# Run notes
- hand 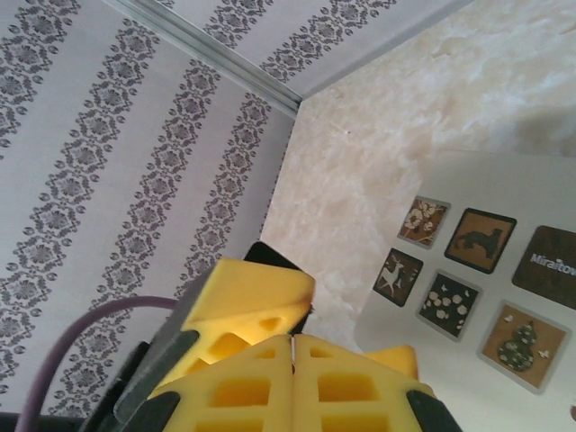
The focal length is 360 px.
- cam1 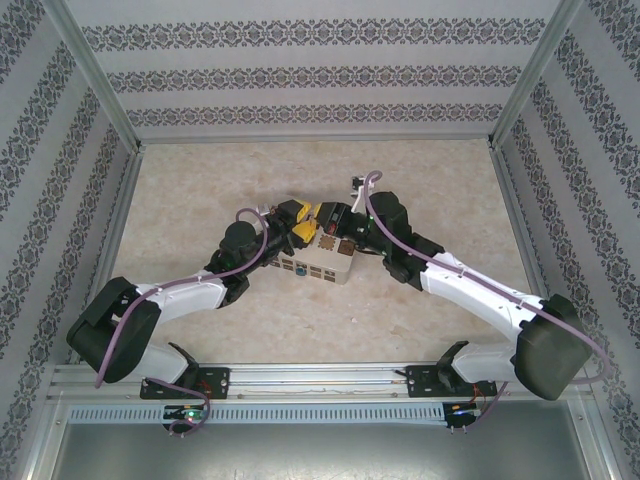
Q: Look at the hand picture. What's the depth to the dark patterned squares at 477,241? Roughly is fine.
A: 237 mm
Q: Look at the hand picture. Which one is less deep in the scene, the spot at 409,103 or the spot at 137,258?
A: the spot at 409,103
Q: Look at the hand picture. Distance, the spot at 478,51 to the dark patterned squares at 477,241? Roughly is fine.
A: 289 mm
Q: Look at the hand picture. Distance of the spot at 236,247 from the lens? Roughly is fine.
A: 758 mm
